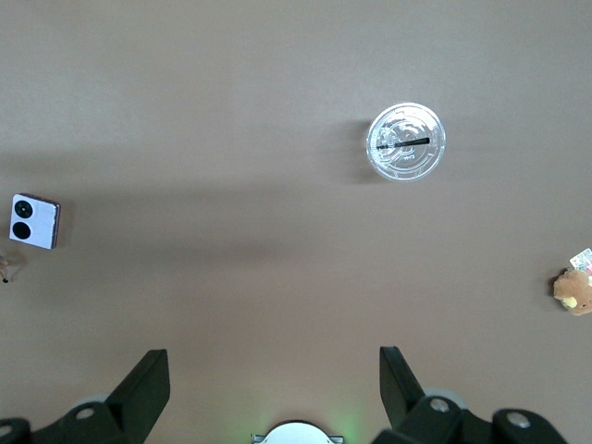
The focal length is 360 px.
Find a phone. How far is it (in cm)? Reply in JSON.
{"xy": [33, 222], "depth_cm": 62.2}
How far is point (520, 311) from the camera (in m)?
0.642
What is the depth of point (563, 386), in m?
0.674
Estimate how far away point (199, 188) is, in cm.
61.5
